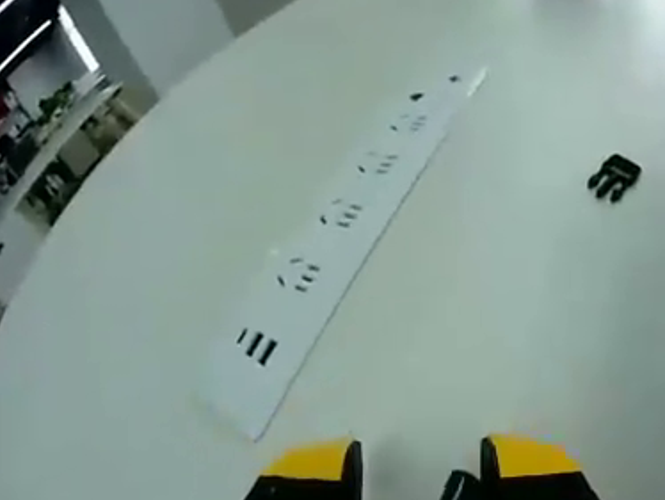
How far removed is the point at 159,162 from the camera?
39.3 centimetres

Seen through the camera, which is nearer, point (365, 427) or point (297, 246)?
point (365, 427)

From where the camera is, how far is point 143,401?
193 mm

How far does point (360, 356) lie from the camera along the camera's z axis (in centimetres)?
15.4

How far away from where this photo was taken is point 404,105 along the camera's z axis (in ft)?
0.840

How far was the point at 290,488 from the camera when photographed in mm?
76

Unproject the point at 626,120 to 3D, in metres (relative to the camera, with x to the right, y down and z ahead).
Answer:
(0.174, -0.084, 0.168)

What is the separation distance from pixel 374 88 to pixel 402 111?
54mm

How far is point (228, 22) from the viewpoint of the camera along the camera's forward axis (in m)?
2.063

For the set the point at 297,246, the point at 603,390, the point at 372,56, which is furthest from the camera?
the point at 372,56

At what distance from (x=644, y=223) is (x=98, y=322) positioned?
36.9 cm

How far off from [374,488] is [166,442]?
0.385 feet

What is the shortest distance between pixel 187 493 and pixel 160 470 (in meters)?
0.024

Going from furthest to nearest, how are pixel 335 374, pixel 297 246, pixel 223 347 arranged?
pixel 297 246 > pixel 223 347 > pixel 335 374

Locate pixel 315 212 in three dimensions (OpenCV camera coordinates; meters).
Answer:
(-0.010, -0.022, 0.220)

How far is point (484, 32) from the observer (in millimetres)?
297

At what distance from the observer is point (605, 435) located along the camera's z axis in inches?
3.65

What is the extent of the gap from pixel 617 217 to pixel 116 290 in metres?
0.344

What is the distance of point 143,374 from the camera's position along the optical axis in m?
0.205

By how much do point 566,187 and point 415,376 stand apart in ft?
0.390

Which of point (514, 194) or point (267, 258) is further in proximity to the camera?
point (267, 258)

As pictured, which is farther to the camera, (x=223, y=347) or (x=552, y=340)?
(x=223, y=347)

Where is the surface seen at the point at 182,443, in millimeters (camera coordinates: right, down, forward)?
(-82, 95, 164)
